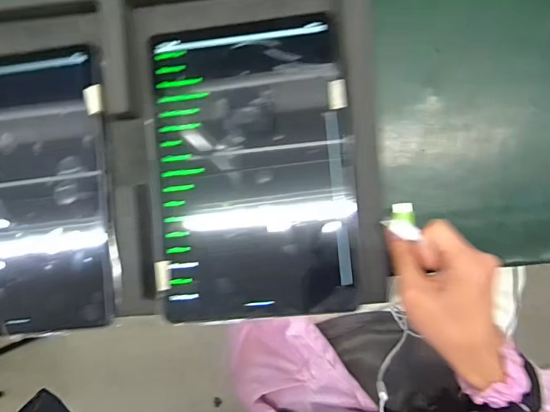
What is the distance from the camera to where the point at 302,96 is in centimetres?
33.6

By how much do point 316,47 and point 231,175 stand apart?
132 mm

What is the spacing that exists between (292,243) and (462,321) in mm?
139

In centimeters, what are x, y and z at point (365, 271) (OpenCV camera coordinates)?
(7.3, 5.3, 32.0)

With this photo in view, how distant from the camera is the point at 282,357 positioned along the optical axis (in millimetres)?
507

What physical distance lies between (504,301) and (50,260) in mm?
542

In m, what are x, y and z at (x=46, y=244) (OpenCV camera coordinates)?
(-0.199, 0.033, 0.346)

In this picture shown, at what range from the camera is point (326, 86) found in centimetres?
33.4

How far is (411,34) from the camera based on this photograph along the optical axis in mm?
348

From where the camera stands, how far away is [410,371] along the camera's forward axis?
1.497ft

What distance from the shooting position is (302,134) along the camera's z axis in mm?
335

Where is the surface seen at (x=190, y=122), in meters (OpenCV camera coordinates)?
(-0.074, -0.072, 0.344)

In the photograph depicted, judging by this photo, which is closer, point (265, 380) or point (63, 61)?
point (63, 61)

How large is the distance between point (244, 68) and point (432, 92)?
0.551 ft

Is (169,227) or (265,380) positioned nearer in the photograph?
(169,227)

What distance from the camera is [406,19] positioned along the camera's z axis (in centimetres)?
34.8

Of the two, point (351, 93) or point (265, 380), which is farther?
point (265, 380)

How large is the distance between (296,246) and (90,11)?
0.888 ft

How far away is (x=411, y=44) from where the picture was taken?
0.349 meters

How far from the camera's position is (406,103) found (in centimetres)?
35.1

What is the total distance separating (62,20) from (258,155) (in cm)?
21.2
